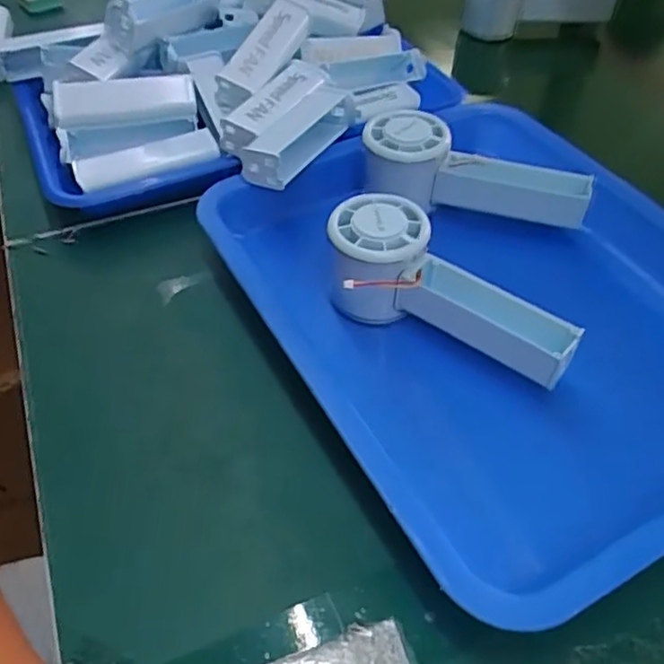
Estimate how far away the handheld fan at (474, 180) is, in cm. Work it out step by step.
Edges: (361, 139), (584, 218)
True size ~ 15.9 cm
Size in pixels = sqrt((584 - 361)**2 + (218 - 139)**2) = 237 px
Focal length ~ 650 px
Depth = focal length * true size / size in pixels = 650 * 15.9 / 237 = 43.6 cm
